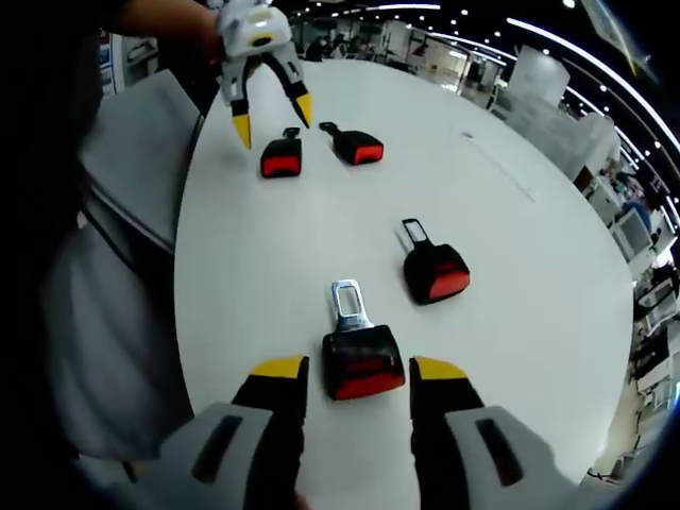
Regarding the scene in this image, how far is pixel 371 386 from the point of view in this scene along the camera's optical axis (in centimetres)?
12.6

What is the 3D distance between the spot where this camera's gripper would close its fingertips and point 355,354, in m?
0.006

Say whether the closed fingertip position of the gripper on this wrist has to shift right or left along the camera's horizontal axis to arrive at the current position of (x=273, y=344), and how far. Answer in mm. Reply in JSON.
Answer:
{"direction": "left", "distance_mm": 59}

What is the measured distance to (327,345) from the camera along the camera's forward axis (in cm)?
13.7

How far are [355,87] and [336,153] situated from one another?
51.6 cm

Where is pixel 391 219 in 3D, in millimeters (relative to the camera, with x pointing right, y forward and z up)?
(48, 240, 44)

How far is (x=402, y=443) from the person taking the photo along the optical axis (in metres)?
0.120

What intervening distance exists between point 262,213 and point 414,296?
0.573 feet

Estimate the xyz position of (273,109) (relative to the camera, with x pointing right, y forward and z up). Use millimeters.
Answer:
(-170, 413, 345)

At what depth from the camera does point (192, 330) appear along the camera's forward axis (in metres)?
0.148

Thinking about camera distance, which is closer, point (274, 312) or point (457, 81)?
point (274, 312)

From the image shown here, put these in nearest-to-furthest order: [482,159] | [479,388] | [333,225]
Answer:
[479,388], [333,225], [482,159]

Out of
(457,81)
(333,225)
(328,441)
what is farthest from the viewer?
(457,81)

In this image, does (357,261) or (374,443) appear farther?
(357,261)

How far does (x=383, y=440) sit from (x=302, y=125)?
18.16 inches

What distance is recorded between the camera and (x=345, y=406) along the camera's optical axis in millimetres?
135

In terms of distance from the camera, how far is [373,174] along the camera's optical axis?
0.285m

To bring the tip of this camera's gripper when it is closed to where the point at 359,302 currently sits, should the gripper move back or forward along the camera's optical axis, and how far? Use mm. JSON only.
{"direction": "forward", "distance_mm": 51}

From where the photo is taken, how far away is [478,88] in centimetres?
327.5

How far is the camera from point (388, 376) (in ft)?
0.413

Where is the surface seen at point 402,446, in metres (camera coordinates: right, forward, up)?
(0.040, 0.119, -0.137)

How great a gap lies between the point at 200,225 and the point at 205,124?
356 mm

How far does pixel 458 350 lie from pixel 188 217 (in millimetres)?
313

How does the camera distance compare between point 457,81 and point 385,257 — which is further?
point 457,81

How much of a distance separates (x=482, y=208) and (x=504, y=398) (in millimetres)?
252

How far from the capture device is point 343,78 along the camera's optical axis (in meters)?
0.698

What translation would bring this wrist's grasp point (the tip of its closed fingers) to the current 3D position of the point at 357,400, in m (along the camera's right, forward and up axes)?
(0.003, 0.013, -0.038)
